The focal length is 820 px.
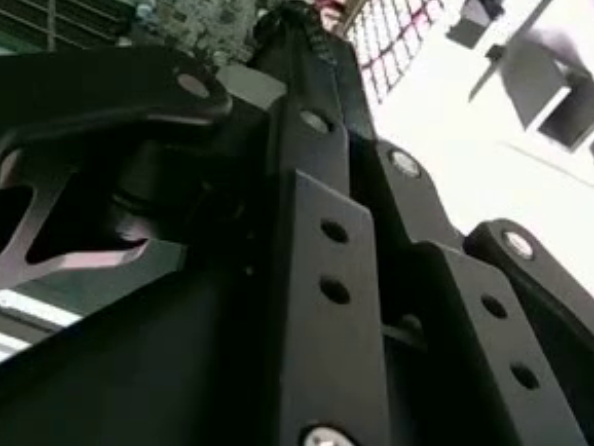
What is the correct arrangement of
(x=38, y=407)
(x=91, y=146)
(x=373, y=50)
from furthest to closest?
(x=373, y=50)
(x=91, y=146)
(x=38, y=407)

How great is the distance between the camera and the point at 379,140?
5.20 inches

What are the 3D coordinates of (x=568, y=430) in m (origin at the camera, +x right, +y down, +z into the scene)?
(0.027, 0.020, 0.086)

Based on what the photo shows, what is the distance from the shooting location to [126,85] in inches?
4.21

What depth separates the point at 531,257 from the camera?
0.12 meters

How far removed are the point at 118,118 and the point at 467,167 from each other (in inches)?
14.13

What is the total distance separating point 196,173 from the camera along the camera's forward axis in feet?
0.37

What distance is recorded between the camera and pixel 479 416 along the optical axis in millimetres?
84

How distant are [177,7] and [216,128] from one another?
26.1cm

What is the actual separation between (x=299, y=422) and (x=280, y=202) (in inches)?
1.33

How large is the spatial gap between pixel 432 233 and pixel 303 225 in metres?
0.03

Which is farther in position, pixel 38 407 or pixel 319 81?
pixel 319 81

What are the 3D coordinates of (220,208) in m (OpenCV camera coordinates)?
(-0.011, -0.002, 0.115)

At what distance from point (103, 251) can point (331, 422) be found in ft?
0.16

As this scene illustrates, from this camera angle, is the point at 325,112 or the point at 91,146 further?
the point at 325,112

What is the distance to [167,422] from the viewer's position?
2.90 inches

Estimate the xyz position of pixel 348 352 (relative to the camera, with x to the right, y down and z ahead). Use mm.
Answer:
(5, 12, 80)

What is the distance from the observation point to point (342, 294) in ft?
0.29

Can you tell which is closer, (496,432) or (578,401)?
(496,432)

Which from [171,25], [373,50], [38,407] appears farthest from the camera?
[171,25]

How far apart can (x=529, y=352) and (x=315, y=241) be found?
0.088ft

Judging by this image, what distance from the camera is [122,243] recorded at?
0.11m

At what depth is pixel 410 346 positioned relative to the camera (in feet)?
0.33
